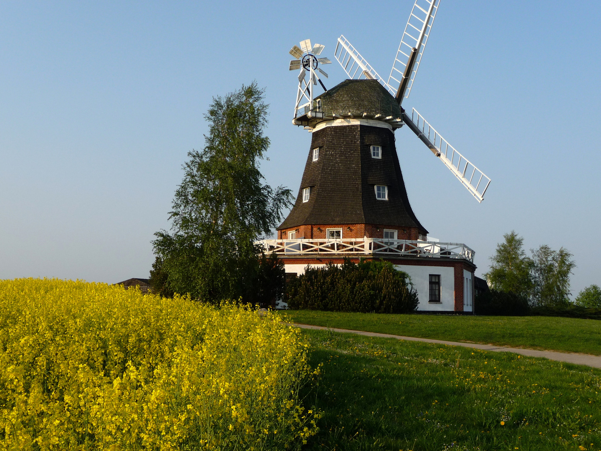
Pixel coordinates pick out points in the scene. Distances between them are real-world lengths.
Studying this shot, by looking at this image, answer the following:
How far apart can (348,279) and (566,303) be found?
143ft

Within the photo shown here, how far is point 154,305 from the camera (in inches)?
494

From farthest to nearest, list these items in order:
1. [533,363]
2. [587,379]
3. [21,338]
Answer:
[533,363] > [587,379] > [21,338]

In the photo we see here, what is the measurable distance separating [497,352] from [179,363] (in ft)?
36.4

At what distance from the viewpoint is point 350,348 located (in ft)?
44.5

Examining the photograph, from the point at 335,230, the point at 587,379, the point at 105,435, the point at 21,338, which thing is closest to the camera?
the point at 105,435

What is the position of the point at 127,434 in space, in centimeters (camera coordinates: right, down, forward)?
(-153, 186, 462)

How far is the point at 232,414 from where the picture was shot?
4703 mm

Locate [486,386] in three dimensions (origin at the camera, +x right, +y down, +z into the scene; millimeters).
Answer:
(3417, 2971, 9586)

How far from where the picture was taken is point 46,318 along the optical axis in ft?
33.2

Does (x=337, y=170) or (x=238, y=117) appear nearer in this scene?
(x=238, y=117)

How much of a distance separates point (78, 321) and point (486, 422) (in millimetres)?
7237

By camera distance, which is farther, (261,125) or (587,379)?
(261,125)

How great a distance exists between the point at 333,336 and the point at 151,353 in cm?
754

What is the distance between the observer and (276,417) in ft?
20.1

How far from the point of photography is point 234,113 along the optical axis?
1073 inches

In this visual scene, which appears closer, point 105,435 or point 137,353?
point 105,435

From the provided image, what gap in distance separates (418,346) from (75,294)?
33.4 ft

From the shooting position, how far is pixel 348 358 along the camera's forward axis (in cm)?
1181

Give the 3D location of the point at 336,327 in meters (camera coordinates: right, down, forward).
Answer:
(1.41, 3.98, 20.30)

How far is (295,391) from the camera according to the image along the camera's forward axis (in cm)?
769

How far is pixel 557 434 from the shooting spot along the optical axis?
7516mm

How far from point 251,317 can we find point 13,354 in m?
4.22
